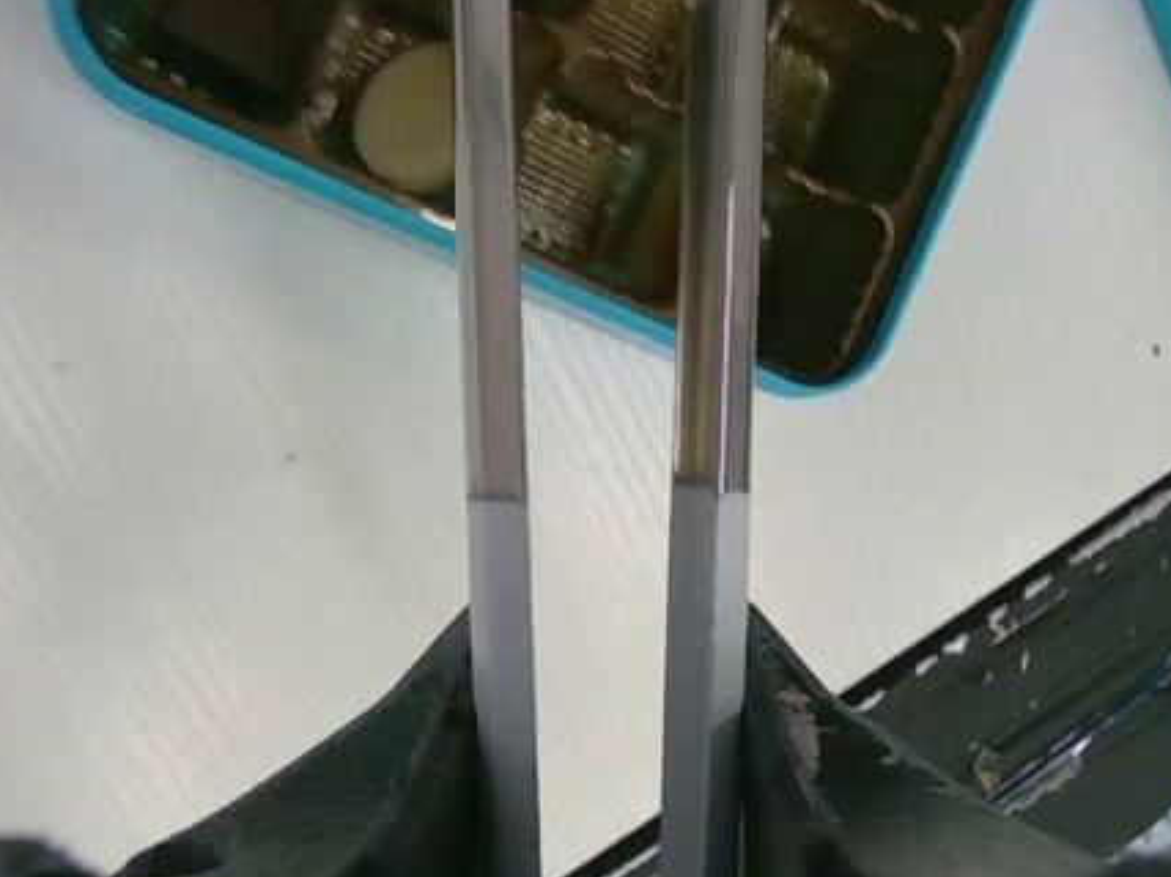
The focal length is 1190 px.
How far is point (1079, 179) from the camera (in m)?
0.351
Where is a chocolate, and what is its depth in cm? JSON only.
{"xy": [226, 45], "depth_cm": 22.4}
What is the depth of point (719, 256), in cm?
10.5
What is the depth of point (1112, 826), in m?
0.409
